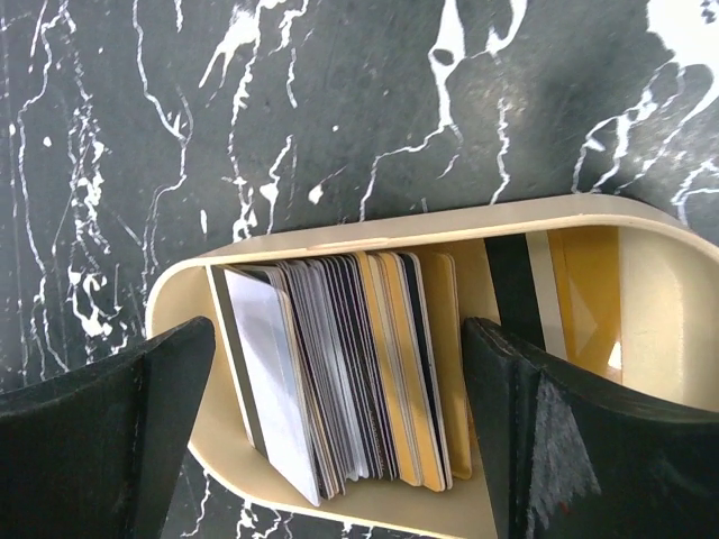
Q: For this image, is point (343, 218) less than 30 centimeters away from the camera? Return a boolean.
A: true
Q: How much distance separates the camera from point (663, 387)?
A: That's 13.6 centimeters.
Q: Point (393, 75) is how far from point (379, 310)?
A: 7.7 centimeters
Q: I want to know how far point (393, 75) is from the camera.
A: Roughly 14.5 centimeters.
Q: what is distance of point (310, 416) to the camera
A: Looks like 14.6 centimeters.
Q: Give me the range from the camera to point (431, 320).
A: About 14.1 centimeters.
